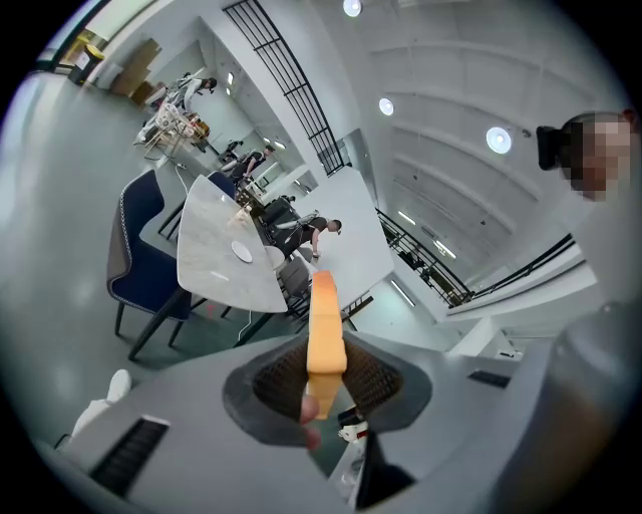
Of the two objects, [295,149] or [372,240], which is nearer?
[372,240]

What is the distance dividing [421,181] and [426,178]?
31.9 centimetres

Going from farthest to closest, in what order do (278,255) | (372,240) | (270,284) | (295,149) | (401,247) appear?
(401,247)
(295,149)
(372,240)
(278,255)
(270,284)

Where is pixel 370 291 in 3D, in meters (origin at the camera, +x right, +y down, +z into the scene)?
(1.781, 1.253, 5.300)

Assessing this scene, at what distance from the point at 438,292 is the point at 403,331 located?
1756 mm

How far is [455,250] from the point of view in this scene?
219.41 inches

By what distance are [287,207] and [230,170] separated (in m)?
1.797

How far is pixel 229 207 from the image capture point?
3.526ft

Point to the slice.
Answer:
(326,332)

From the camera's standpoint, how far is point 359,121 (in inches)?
161.96

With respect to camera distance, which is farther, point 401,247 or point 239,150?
point 239,150

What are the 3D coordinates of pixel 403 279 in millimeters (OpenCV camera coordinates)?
(2457, 669, 4195)

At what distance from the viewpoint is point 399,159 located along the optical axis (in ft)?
17.353

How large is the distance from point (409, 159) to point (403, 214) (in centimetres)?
299.9

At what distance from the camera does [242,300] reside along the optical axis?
0.581 m

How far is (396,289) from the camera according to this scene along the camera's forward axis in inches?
198.56

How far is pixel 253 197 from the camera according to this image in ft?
8.256

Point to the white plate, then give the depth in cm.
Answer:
[242,252], 82.5 cm

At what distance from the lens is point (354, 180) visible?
4.354 metres
